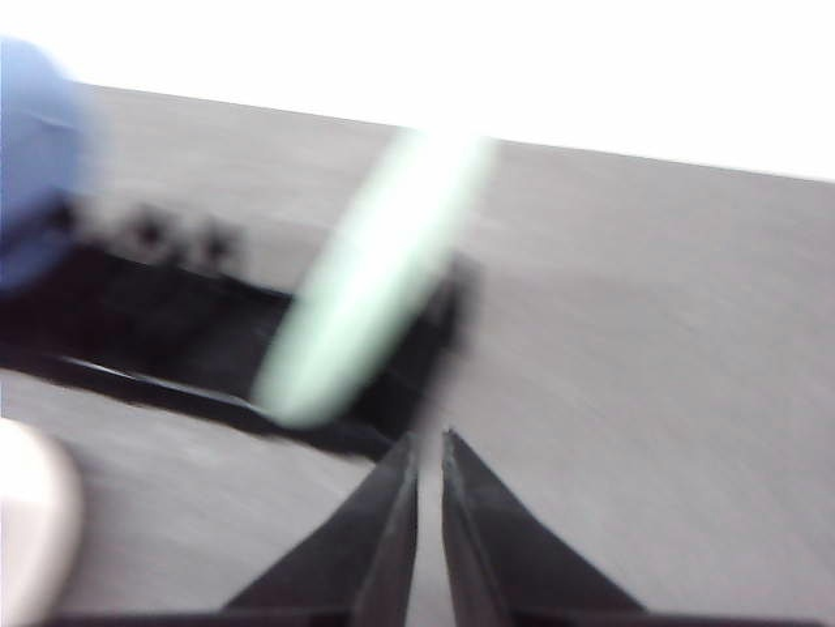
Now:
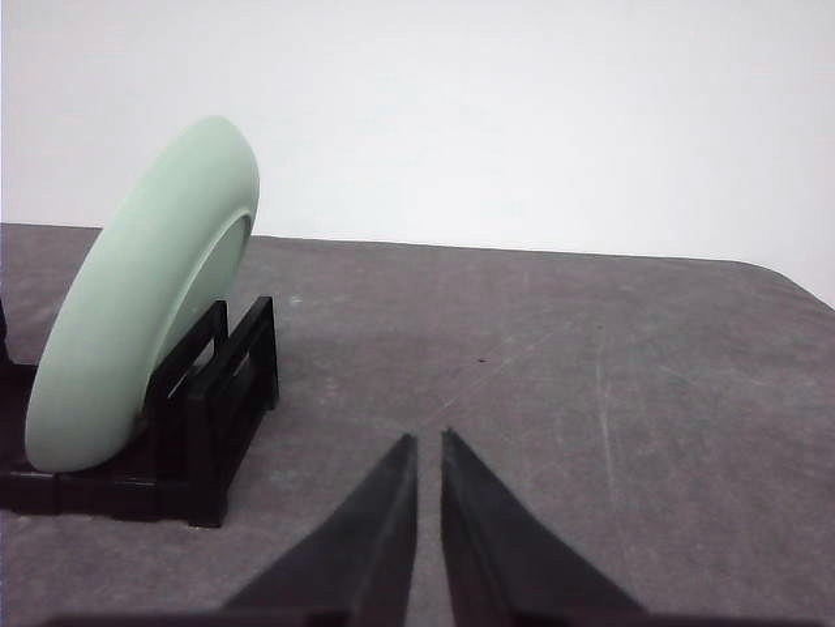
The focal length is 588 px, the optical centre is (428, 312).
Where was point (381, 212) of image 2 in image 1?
[589, 110]
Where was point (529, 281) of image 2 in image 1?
[753, 219]
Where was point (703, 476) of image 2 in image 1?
out of view
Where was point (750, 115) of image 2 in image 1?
out of view
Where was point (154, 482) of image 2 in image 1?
[356, 432]
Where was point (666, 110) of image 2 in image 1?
out of view
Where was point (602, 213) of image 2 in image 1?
out of view
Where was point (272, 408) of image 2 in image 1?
[459, 353]
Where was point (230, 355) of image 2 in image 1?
[433, 330]
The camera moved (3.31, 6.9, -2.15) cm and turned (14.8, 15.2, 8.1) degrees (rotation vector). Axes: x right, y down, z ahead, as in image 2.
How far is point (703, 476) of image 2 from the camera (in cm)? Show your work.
In image 1: out of view, so can't triangulate
Estimated depth: about 36.0 cm
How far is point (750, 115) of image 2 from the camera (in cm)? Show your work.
In image 1: out of view, so can't triangulate
Estimated depth: about 67.9 cm
